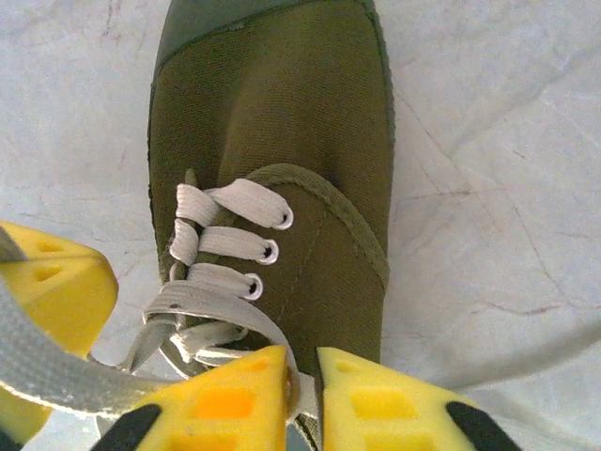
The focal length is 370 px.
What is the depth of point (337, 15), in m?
0.12
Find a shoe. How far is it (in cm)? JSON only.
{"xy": [272, 121], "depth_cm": 11.8}
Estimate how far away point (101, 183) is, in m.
0.20
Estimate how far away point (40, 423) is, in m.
0.08
